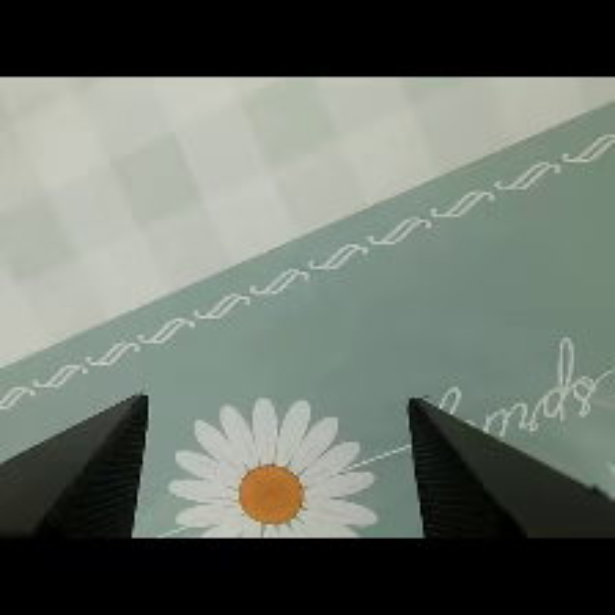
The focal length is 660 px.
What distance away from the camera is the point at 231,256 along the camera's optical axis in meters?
0.349

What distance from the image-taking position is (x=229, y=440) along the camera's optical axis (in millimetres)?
371

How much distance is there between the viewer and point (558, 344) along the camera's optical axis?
348 mm

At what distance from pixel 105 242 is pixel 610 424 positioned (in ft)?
0.946

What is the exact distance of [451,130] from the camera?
0.327 metres

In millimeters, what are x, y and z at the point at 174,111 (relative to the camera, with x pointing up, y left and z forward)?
(105, 57, 335)

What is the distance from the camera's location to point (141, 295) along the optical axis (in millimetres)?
357

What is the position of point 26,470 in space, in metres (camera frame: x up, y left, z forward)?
(-0.020, 0.035, 0.087)

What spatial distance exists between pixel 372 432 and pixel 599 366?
125 millimetres

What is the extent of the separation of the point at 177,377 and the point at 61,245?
0.310 ft

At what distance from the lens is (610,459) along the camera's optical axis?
14.17 inches

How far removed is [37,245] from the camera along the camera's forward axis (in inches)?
13.99

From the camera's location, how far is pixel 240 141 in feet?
1.101

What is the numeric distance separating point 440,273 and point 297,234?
0.077 m

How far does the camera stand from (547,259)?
0.338m

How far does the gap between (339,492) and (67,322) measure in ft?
0.588

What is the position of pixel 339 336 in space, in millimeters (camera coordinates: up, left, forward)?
(-10, -28, 355)

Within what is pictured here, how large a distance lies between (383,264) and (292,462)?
0.122 metres
